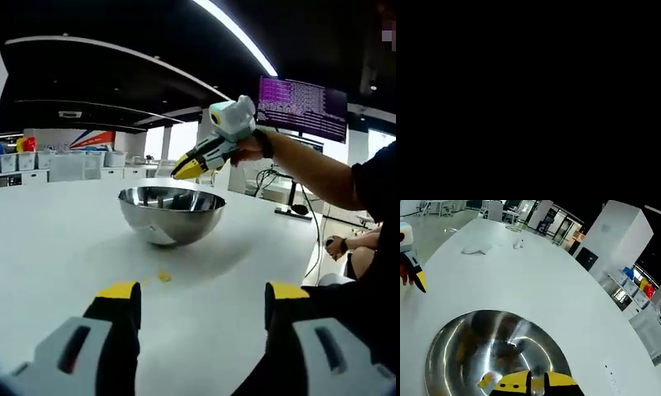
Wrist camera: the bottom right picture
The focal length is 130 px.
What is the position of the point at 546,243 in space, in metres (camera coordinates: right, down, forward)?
(0.174, -0.617, 1.356)

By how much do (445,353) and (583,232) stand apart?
3.971m

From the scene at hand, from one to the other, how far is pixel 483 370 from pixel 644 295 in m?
2.432

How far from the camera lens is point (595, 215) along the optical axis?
9.250 feet

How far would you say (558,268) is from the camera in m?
0.803

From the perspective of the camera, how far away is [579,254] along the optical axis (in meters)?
2.747

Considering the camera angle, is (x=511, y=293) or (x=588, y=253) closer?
(x=511, y=293)

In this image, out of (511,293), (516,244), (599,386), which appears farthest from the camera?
(516,244)

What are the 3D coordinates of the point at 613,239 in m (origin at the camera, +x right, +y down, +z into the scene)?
(1.760, -1.312, 2.157)

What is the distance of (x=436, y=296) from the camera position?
10.61 inches

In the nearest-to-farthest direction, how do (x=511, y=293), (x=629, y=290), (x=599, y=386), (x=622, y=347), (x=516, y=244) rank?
(x=599, y=386) < (x=511, y=293) < (x=622, y=347) < (x=516, y=244) < (x=629, y=290)

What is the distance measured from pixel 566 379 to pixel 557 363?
0.098 meters

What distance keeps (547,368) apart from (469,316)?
0.448ft

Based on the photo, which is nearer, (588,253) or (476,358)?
(476,358)

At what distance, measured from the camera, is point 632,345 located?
1.639 ft

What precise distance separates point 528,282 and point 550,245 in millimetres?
1041

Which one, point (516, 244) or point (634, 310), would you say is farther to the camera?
point (634, 310)

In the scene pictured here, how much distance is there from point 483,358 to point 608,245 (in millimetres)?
3030

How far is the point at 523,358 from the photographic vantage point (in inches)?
7.16

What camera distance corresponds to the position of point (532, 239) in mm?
1194

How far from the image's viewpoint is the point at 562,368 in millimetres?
167

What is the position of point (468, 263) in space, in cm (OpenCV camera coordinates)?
(-23.5, -13.6, 43.8)

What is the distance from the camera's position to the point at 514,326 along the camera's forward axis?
20.2cm
